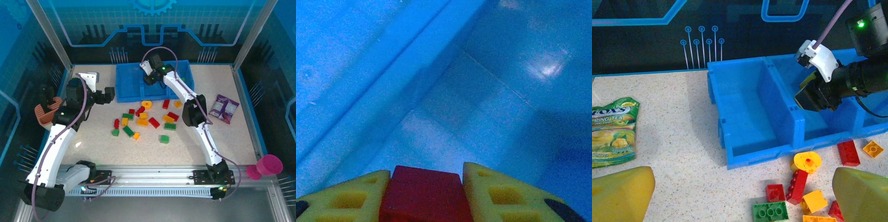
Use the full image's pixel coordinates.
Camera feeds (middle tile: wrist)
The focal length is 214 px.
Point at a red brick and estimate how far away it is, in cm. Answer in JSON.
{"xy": [424, 194], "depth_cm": 7.5}
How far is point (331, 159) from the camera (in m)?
0.071
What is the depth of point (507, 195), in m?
0.070
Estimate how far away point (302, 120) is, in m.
0.073
